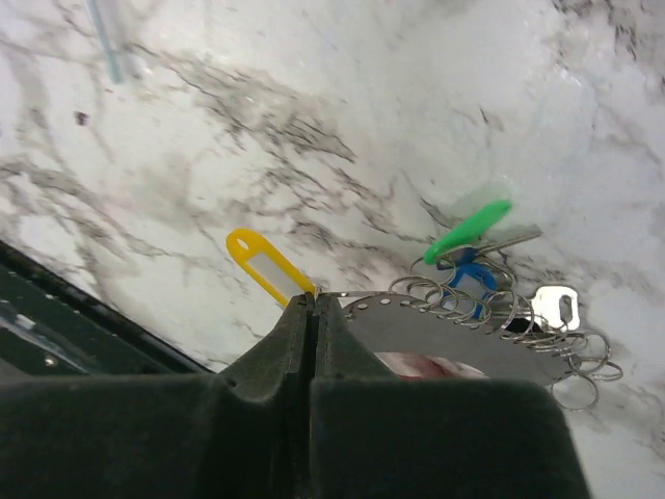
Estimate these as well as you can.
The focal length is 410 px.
> Depth to the point at (x=467, y=145), please. In inches, please. Reply in plain English.
About 7.5 inches.
> Depth to the point at (x=219, y=67), please. In inches, please. Reply in plain English.
About 8.2 inches.
> Depth to the point at (x=256, y=355), please. In inches, please. Reply in plain English.
About 3.5 inches.
> Depth to the point at (x=498, y=205), please. In inches, please. Reply in plain English.
About 7.9 inches.
> Depth to the point at (x=553, y=266), please. In inches, please. Reply in plain English.
About 8.1 inches.
